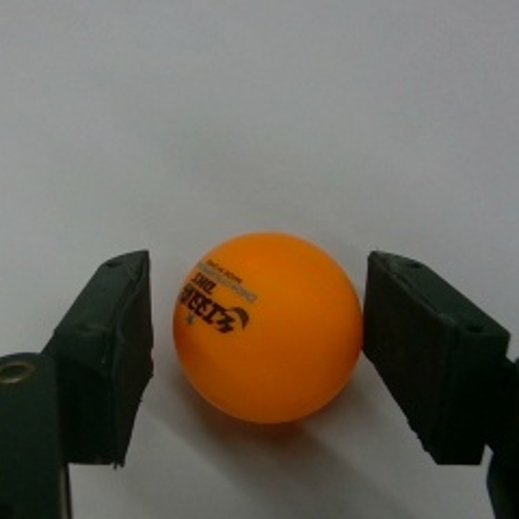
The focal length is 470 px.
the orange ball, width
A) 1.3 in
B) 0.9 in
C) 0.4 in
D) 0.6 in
A
